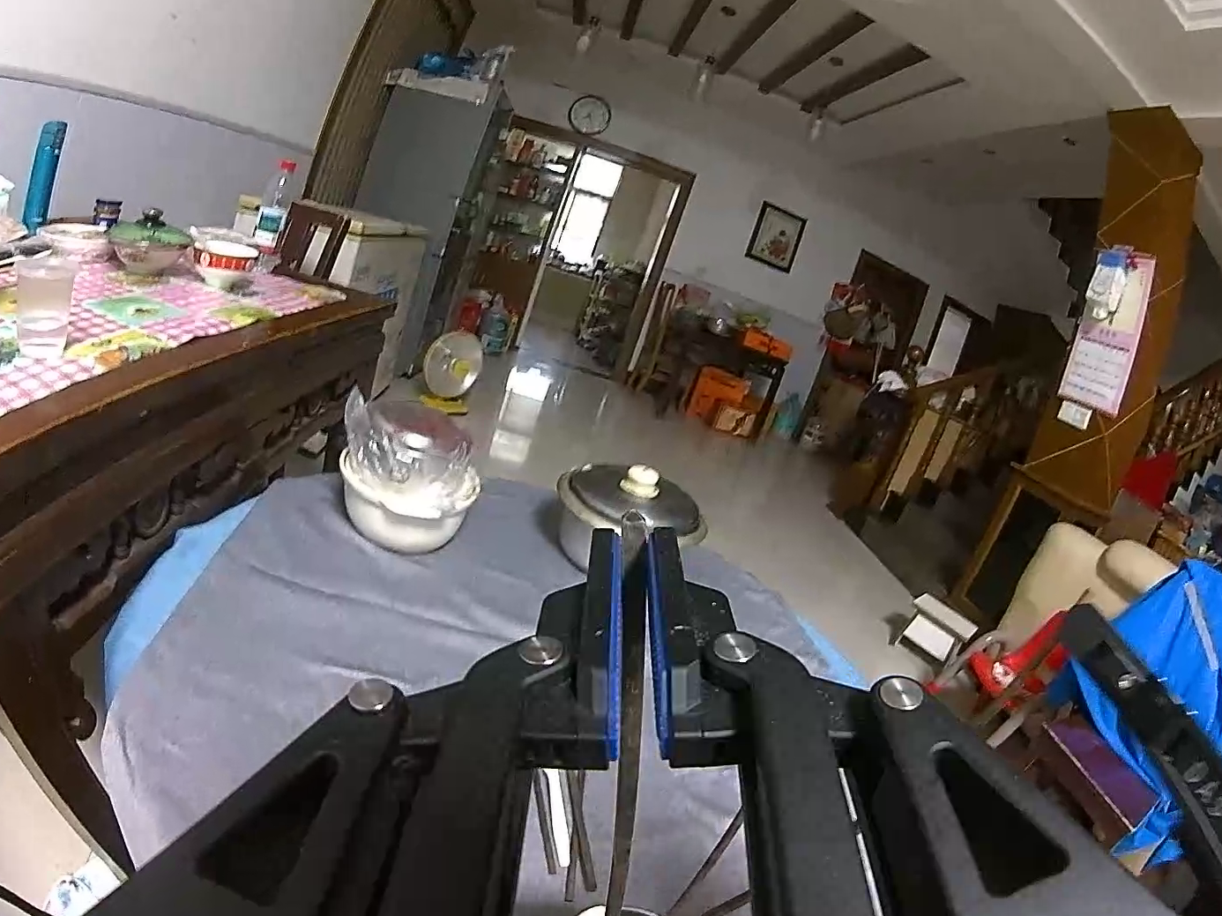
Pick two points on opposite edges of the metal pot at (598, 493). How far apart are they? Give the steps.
True size: about 18.9 cm
Edge pixels: (559, 524), (686, 492)
Size in pixels = sqrt((686 - 559)^2 + (524 - 492)^2) = 131 px
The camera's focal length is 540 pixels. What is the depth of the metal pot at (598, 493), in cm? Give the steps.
Depth = focal length * true size / size in pixels = 540 * 18.9 / 131 = 77.9 cm
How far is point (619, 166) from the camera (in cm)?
469.7
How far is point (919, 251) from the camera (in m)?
4.935
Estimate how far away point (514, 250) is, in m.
4.707
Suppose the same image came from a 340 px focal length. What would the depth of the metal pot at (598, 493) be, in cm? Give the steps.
Depth = focal length * true size / size in pixels = 340 * 18.9 / 131 = 49.1 cm
